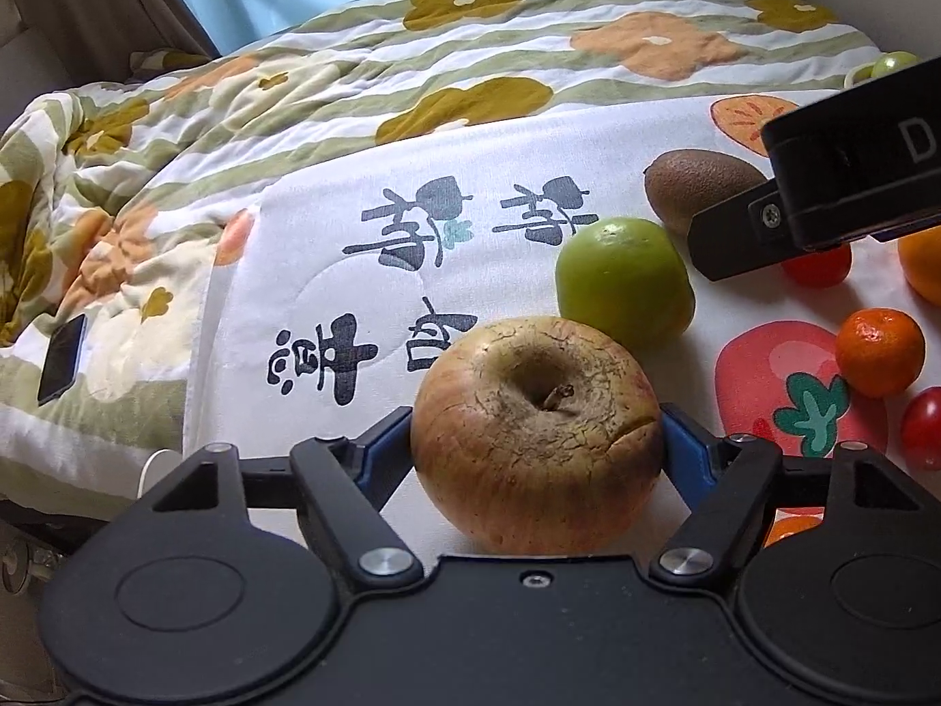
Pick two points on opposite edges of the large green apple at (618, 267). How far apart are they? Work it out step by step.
True size: about 4.8 cm
Endpoints: (606, 219), (638, 349)
Apparent size = sqrt((638 - 606)^2 + (349 - 219)^2) = 134 px
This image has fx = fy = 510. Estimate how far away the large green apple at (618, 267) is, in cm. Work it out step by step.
Distance = focal length * true size / apparent size = 510 * 4.8 / 134 = 18.3 cm
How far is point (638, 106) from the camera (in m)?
0.318
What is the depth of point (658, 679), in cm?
4.2
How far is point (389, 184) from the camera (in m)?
0.283
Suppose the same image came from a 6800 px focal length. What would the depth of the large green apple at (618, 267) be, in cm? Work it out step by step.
Distance = focal length * true size / apparent size = 6800 * 4.8 / 134 = 243.6 cm
